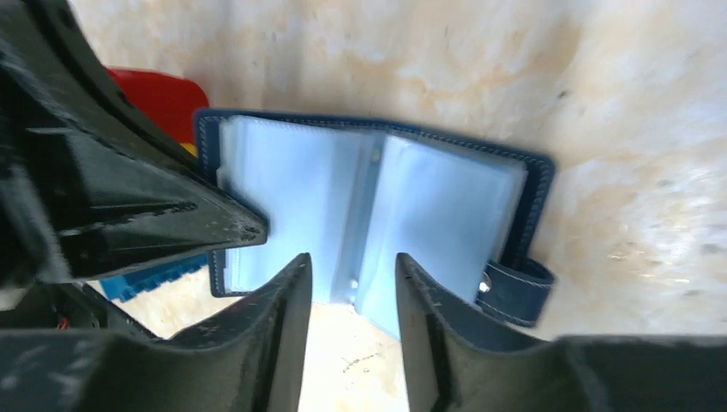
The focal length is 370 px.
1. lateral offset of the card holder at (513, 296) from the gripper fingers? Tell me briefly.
Estimate: 6.0 centimetres right.
